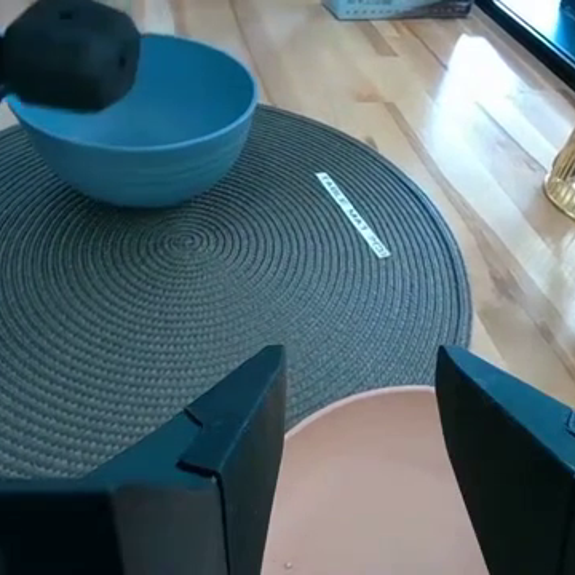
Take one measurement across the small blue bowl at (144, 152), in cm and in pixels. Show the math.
Physical size ≈ 14.1 cm
Edge pixels: (52, 169), (253, 78)
Apparent size = √((253 - 52)² + (169 - 78)²) = 221 px
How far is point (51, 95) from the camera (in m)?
0.22
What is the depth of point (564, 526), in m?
0.07
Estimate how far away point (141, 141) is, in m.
0.39
